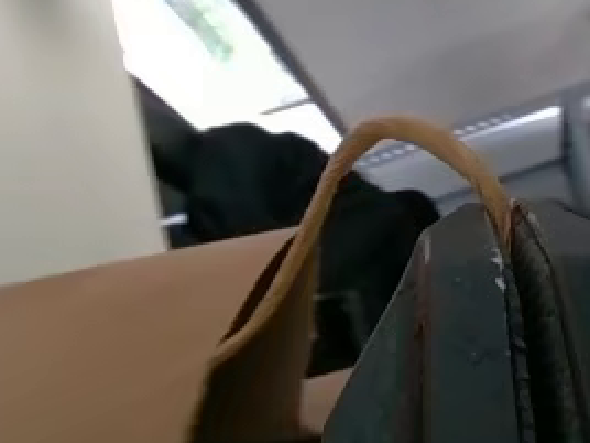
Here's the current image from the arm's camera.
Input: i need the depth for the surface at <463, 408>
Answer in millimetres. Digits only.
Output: 62
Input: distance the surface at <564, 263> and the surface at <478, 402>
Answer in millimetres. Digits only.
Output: 18
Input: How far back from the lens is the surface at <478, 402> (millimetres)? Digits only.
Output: 62
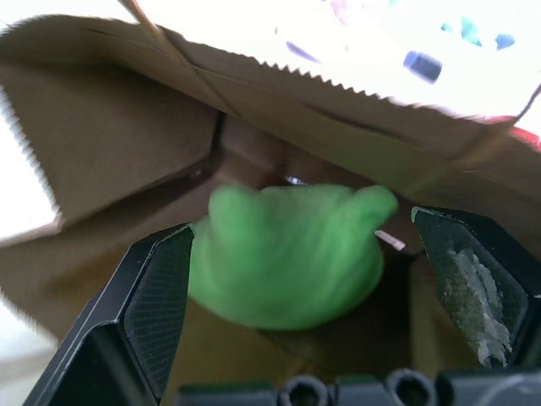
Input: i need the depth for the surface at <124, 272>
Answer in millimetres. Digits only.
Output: 69
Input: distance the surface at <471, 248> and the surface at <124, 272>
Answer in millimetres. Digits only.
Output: 75
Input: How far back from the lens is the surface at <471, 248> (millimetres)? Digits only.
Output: 73
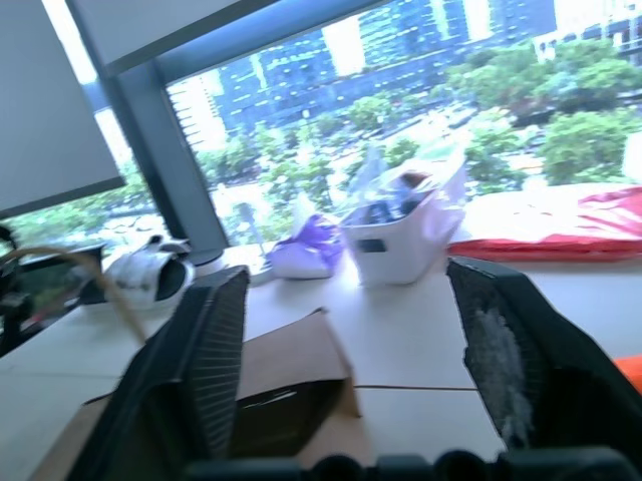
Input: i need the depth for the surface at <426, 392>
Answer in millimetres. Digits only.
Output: 336
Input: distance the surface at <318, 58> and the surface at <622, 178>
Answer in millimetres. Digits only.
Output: 562
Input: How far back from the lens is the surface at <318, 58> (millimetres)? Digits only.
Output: 758
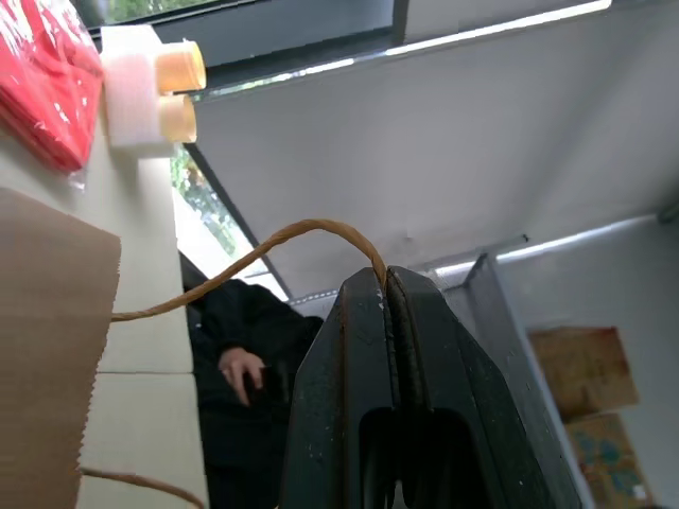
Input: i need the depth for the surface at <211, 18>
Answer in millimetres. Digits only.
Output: 986
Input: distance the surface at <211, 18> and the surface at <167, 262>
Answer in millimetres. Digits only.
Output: 690
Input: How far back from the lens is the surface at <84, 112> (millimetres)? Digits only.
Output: 426
